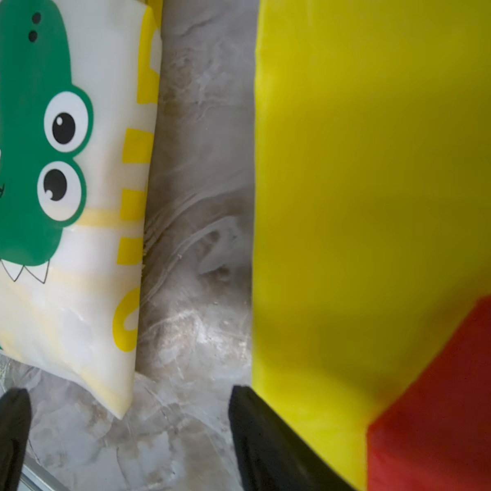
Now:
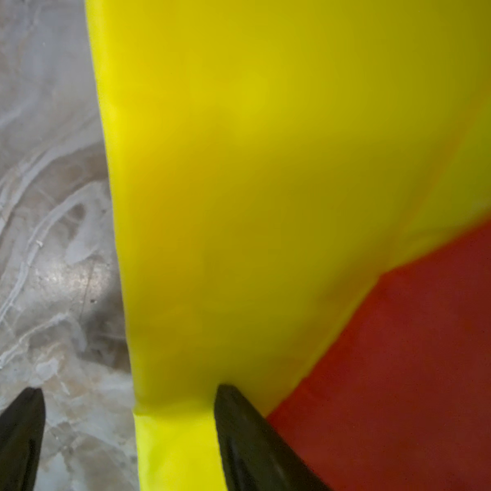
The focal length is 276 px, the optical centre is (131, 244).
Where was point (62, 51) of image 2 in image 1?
[219, 132]
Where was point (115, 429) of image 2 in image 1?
[219, 416]
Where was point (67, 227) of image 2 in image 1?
[204, 246]
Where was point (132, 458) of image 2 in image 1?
[231, 446]
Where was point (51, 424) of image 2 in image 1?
[163, 404]
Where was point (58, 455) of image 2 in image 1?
[164, 433]
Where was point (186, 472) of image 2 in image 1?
hidden
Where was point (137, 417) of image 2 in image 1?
hidden
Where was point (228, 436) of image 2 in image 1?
on the gripper
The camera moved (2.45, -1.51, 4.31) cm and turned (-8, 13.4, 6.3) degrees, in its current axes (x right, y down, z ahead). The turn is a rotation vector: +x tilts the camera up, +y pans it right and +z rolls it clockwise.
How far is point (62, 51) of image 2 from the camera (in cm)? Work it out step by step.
Match in image 1: (219, 132)
Lens distortion: small, but non-square pixels can throw off triangulation
Depth ≈ 8.1 cm
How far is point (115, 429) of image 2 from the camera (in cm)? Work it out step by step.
Match in image 1: (219, 416)
Lens distortion: small, but non-square pixels can throw off triangulation
Depth ≈ 11.7 cm
